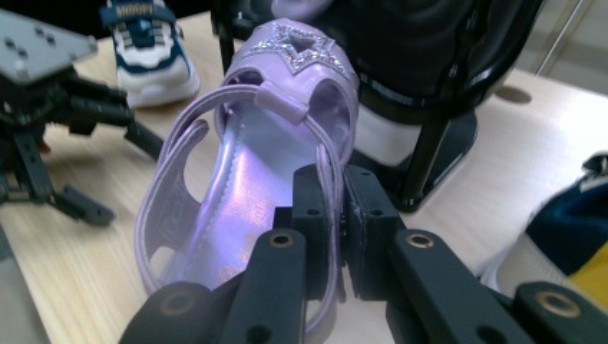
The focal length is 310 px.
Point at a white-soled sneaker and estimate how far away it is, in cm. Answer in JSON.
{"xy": [159, 82], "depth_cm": 33.3}
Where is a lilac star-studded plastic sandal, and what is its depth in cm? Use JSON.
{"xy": [284, 102], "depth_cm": 9.8}
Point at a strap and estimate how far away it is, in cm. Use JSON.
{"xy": [115, 15], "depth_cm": 36.4}
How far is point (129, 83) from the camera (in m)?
0.334
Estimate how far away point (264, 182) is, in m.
0.141
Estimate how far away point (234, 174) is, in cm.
14.4
